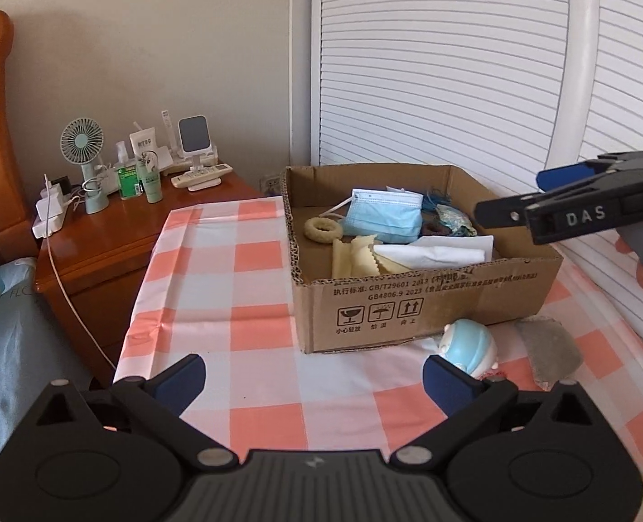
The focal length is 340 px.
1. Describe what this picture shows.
A black robot gripper faces a table with a checked cloth and an open cardboard box of small items including a blue face mask, with a wooden nightstand holding a small fan and other items behind it and another robotic gripper at the right.
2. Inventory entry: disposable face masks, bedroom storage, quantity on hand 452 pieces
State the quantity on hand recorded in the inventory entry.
452 pieces
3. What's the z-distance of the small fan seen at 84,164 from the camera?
Roughly 579 mm.
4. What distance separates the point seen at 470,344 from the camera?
Roughly 234 mm.
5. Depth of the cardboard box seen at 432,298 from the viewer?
Roughly 256 mm.
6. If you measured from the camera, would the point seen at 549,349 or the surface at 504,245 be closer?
The point seen at 549,349.
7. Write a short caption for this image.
Robot grippers near a box of odds and ends
